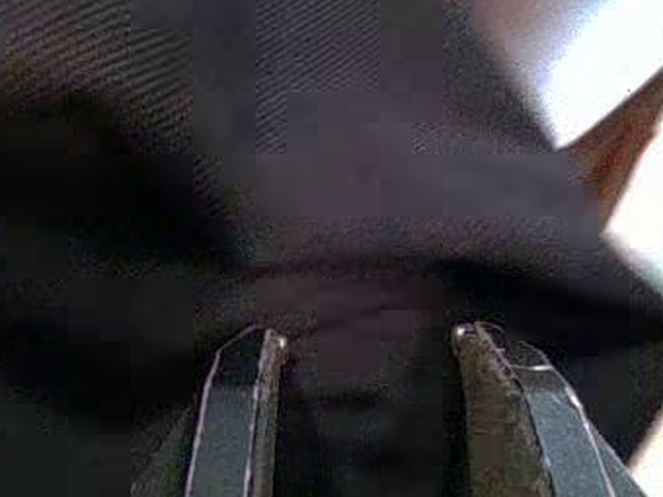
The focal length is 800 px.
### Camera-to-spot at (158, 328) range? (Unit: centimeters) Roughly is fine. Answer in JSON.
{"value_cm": 10}

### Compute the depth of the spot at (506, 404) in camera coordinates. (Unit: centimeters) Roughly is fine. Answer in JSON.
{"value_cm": 9}

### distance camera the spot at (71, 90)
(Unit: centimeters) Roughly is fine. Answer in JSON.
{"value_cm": 7}

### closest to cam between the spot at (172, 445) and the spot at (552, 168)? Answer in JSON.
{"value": "spot at (172, 445)"}

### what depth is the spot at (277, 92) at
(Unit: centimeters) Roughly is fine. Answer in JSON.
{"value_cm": 10}

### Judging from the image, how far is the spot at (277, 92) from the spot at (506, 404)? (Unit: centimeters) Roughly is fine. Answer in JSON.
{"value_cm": 5}

